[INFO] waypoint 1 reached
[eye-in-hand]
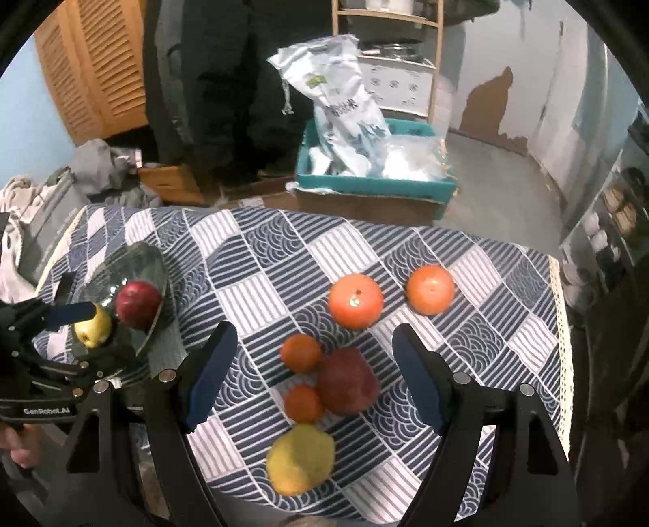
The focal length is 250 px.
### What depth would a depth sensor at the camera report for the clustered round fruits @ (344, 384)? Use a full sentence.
The camera's distance to the clustered round fruits @ (344, 384) comes out to 0.213 m.

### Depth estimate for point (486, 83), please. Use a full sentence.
The estimated depth of point (486, 83) from the camera is 0.907 m.

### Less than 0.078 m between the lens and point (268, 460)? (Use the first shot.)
no

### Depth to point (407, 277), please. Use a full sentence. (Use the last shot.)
Relative to the camera, point (407, 277) sits at a depth of 0.334 m.

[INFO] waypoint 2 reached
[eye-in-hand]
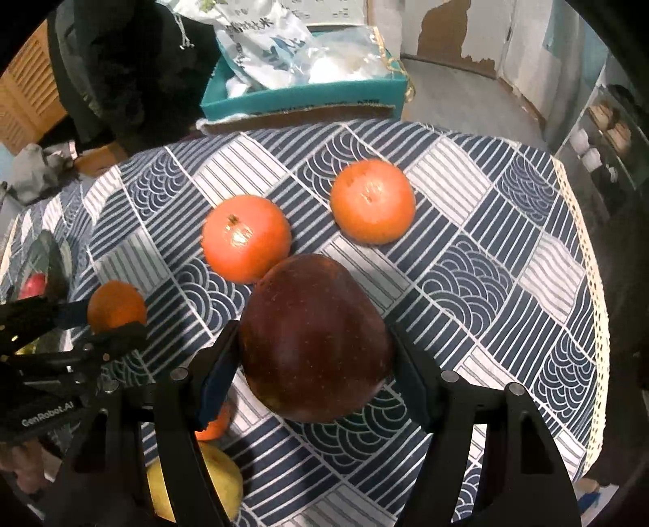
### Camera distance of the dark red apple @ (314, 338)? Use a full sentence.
The dark red apple @ (314, 338) lies at roughly 0.085 m from the camera.

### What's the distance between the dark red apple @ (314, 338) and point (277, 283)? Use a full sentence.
In the real scene, the dark red apple @ (314, 338) and point (277, 283) are separated by 0.027 m, point to point.

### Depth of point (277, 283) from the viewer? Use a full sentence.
Along the camera's viewing axis, point (277, 283) is 0.099 m out.

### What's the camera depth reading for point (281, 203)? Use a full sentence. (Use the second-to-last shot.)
The camera depth at point (281, 203) is 0.759 m.

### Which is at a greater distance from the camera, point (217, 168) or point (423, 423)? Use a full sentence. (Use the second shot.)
Measured from the camera, the farther of point (217, 168) and point (423, 423) is point (217, 168).

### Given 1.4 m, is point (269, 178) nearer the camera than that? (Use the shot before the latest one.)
yes

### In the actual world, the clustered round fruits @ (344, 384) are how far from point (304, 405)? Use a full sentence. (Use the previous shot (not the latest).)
Measured in 3D, the distance from the clustered round fruits @ (344, 384) to point (304, 405) is 0.048 m.

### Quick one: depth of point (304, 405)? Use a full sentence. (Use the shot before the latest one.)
From the lens, point (304, 405) is about 0.222 m away.

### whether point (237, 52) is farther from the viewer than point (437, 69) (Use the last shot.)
no

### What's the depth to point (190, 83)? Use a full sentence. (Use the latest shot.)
Measured from the camera, point (190, 83) is 0.415 m away.

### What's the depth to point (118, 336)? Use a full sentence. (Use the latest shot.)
Point (118, 336) lies at roughly 0.110 m from the camera.

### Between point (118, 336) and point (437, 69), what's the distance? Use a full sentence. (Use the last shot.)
Between point (118, 336) and point (437, 69), the distance is 1.650 m.

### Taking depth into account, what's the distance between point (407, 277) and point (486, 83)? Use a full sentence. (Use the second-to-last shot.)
The actual distance between point (407, 277) and point (486, 83) is close to 1.497 m.

